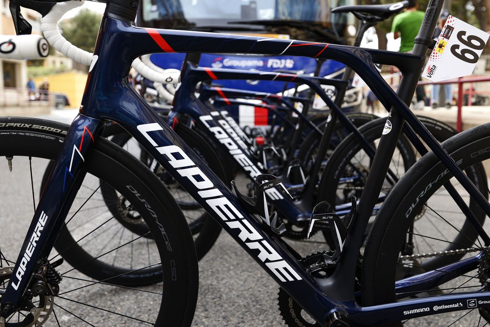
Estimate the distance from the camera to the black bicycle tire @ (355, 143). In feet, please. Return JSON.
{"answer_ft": 7.1}
